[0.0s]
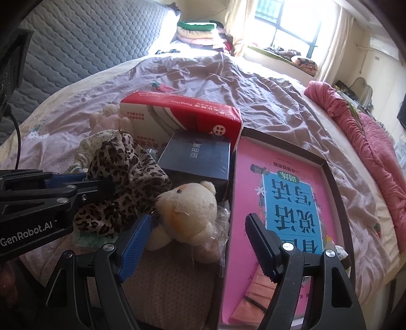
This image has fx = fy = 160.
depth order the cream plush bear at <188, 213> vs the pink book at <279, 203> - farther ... The pink book.
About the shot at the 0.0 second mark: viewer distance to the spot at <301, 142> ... 33.6 cm.
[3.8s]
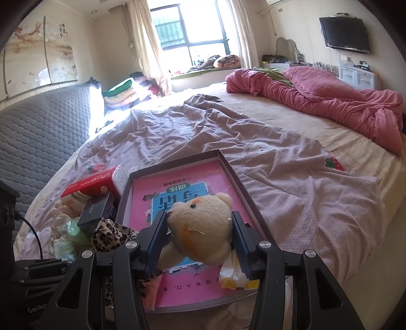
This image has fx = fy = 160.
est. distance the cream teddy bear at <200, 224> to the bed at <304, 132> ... 49.8 cm.
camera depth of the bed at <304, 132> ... 41.8 cm.
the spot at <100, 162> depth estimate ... 55.4 cm.
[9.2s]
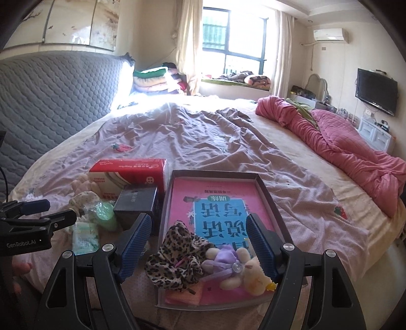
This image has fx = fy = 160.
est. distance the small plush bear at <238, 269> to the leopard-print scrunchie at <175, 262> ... 8.5 cm.
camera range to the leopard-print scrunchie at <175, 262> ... 18.4 cm.
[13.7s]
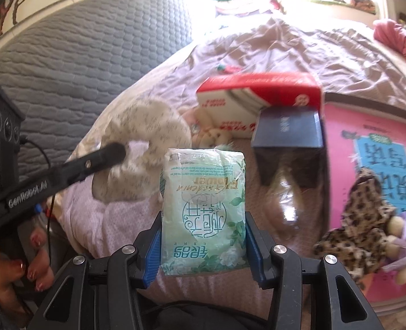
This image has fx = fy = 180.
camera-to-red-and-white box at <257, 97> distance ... 20.7 cm.
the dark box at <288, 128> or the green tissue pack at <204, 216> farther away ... The dark box.
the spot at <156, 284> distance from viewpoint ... 17.7 cm.
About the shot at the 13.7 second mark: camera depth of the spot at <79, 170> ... 10.7 cm.
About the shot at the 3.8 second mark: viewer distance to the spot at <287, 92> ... 64.5 cm.
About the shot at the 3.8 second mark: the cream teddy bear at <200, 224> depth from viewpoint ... 9.9 cm.
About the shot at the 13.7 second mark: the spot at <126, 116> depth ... 13.9 cm.
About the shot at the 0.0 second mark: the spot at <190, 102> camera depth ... 20.9 cm.
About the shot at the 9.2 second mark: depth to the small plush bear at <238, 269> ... 17.6 cm.
